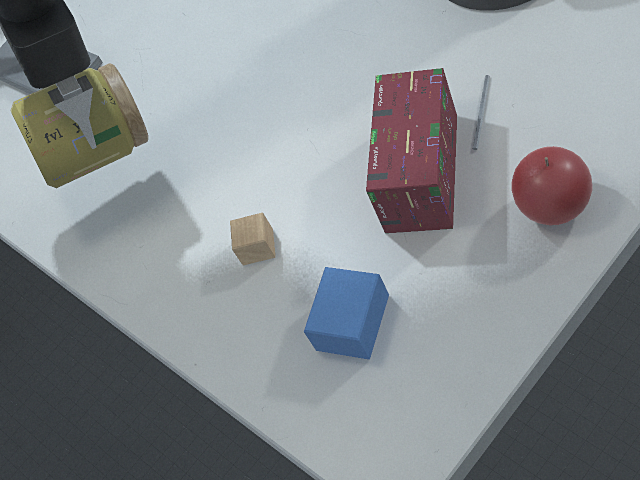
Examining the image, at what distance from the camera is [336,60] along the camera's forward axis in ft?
3.685

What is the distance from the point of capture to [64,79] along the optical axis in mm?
906

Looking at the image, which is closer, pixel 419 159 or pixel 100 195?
pixel 419 159

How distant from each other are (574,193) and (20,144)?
59.9 centimetres

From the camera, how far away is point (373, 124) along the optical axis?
3.199 ft

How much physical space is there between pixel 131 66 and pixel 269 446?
817 millimetres

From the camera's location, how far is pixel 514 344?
0.909 meters

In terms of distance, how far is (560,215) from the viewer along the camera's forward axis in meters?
0.919

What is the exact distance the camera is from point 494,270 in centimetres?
94.9

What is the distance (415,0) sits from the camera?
3.724 ft

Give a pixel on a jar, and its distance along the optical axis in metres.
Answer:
[66,137], 0.966 metres

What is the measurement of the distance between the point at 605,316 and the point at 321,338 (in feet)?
3.138

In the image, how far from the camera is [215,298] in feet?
3.331

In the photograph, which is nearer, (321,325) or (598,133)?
(321,325)

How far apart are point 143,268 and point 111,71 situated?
0.190 metres

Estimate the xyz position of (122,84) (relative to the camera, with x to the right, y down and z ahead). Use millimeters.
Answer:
(-174, -137, 981)

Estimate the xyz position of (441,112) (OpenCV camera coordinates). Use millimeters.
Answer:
(105, -110, 963)
